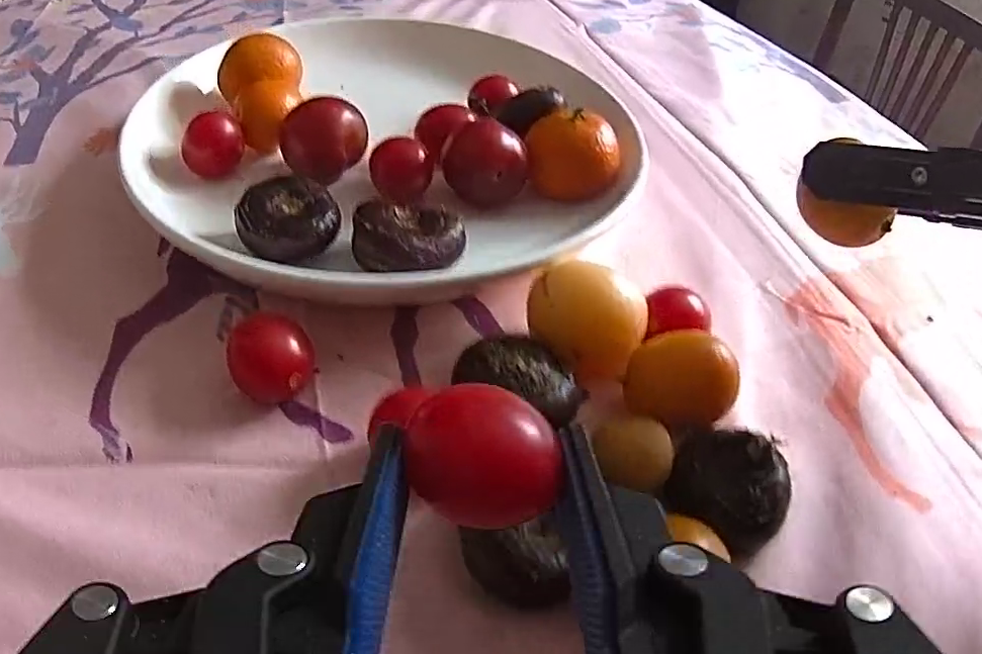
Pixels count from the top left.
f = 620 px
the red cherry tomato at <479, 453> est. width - 2.8 centimetres
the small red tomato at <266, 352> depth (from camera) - 19.0 centimetres
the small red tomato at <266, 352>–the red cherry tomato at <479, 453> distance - 10.8 centimetres
